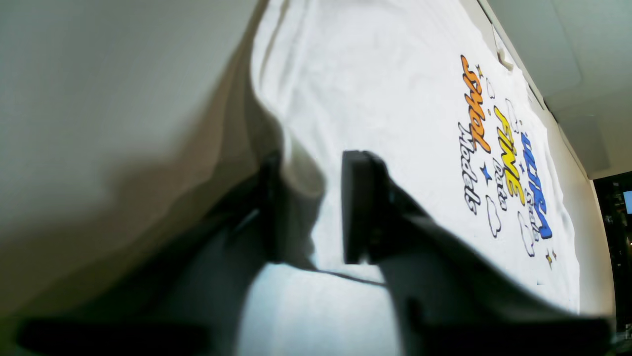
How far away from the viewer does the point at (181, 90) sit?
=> Maybe 111 mm.
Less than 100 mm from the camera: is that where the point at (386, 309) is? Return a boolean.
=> False
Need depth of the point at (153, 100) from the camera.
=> Looks like 104 mm.
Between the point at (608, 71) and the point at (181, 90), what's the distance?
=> 764 mm or so.
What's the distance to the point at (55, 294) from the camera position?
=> Roughly 78 mm.
